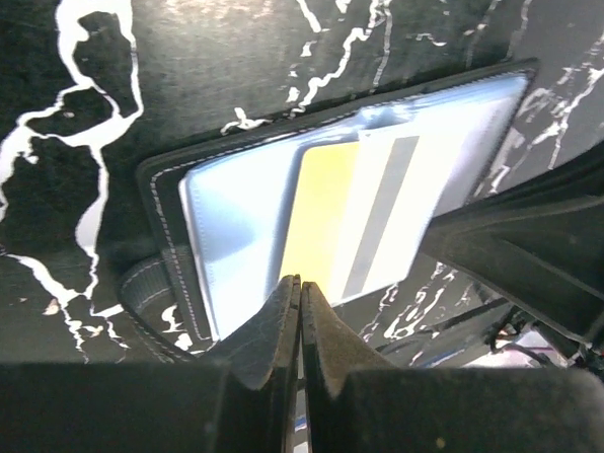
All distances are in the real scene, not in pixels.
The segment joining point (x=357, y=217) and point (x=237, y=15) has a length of 8.5cm.
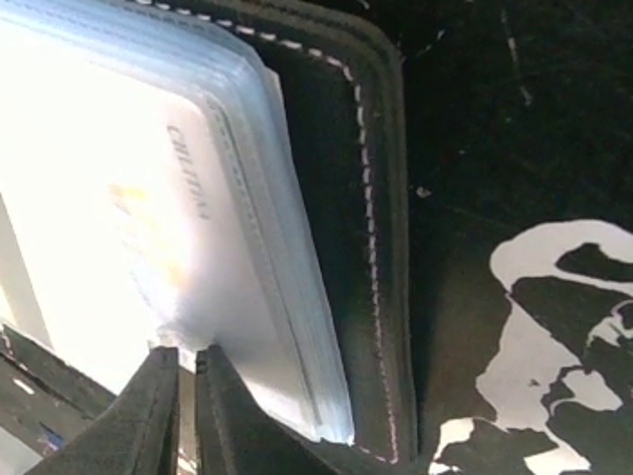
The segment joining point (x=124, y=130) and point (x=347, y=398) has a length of 6.0cm.
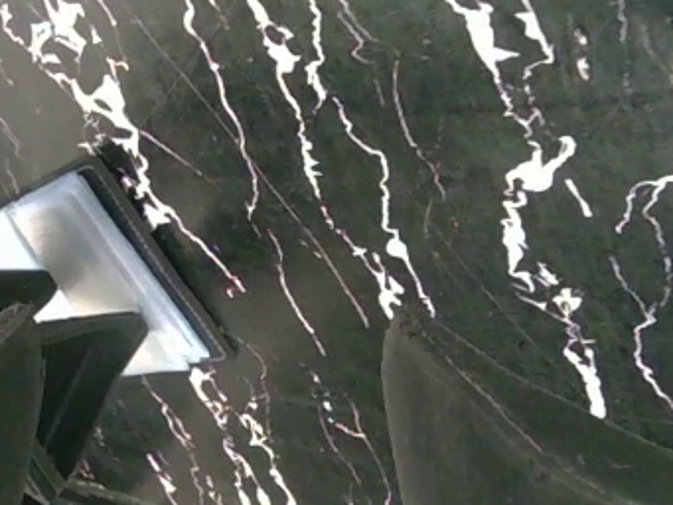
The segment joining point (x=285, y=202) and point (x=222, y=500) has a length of 20.9cm.
